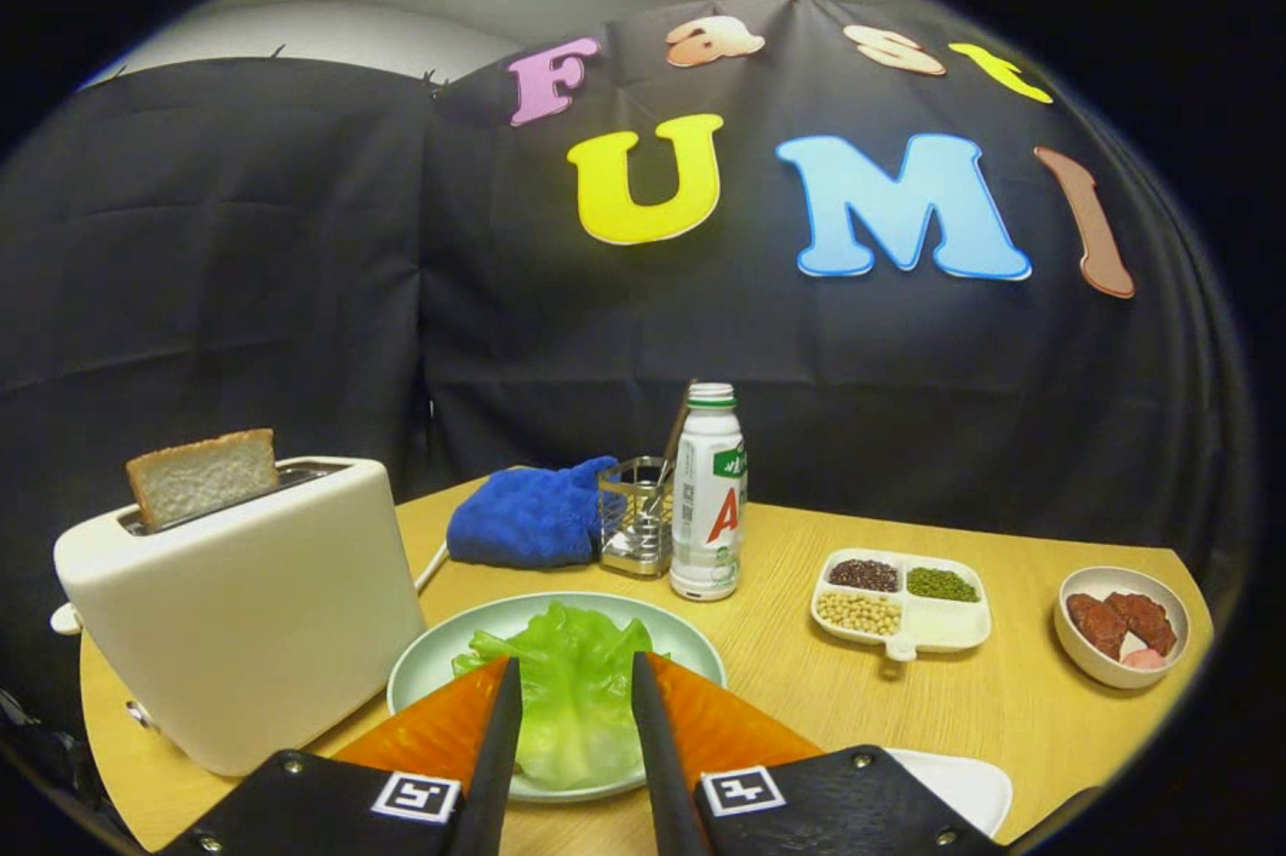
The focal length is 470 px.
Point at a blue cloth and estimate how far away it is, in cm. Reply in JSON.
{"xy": [524, 524], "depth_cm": 47.2}
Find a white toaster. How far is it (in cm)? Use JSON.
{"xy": [244, 605], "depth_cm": 17.9}
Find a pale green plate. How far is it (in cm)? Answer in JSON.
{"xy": [423, 669], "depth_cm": 27.2}
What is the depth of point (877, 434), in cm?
54.6
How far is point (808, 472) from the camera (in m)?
0.619
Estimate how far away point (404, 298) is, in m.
0.995
